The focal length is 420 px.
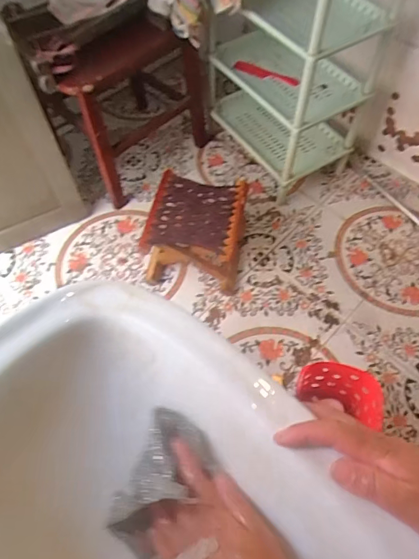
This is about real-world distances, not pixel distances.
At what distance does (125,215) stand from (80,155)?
30.6cm

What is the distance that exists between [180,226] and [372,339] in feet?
1.93

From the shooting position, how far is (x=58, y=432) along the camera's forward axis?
1.261ft

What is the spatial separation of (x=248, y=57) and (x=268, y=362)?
35.73 inches

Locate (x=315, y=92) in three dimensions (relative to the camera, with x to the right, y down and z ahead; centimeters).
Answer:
(29.4, -51.8, 114.9)

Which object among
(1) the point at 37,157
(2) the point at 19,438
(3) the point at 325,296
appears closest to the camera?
(2) the point at 19,438

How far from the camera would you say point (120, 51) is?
1.04 meters

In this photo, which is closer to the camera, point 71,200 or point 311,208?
point 71,200

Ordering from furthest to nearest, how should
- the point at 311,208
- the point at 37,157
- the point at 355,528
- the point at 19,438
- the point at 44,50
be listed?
1. the point at 311,208
2. the point at 37,157
3. the point at 44,50
4. the point at 19,438
5. the point at 355,528

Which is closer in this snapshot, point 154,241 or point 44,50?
point 44,50

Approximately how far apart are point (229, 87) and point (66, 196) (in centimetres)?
76.4

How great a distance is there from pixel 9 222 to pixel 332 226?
956 mm

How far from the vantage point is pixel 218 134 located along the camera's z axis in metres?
1.46

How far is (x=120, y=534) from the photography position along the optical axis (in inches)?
14.60

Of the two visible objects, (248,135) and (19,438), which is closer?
(19,438)

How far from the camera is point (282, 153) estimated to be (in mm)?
1324

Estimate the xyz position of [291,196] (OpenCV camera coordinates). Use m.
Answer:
(0.267, -0.271, 1.357)

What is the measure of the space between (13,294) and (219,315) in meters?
0.59

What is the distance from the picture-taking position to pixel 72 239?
1.26 m

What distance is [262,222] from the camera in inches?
51.48

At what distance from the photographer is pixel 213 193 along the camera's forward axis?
1.12 metres

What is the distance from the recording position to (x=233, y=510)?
34.4 centimetres

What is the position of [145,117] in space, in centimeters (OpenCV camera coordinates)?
(-22.6, -57.4, 147.7)
